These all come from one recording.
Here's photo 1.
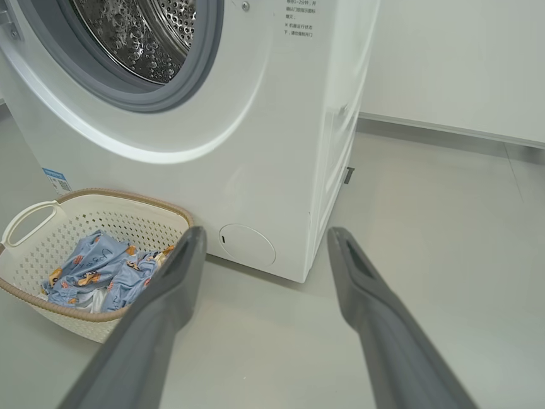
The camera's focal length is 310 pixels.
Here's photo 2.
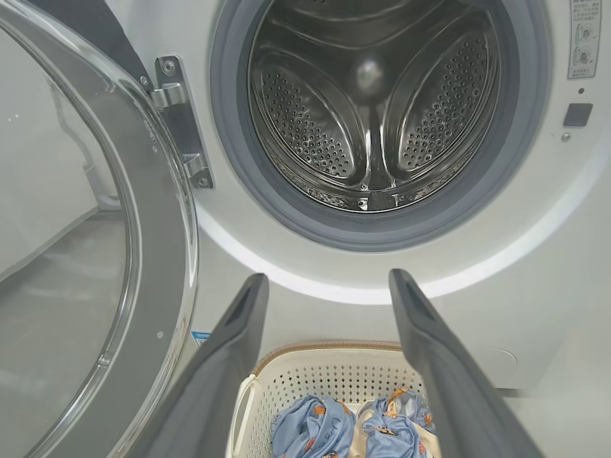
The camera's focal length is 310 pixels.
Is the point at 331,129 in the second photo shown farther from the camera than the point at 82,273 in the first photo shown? Yes
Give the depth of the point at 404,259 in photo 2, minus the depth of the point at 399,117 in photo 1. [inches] -22.6 inches
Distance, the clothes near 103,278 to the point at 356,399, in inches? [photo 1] 17.7 inches
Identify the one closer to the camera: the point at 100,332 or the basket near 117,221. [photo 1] The point at 100,332
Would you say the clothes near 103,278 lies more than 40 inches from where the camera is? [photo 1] No
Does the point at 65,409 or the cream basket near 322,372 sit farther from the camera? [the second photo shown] The cream basket near 322,372
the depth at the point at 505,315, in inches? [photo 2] 15.6 inches
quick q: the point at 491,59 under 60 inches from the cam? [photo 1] Yes
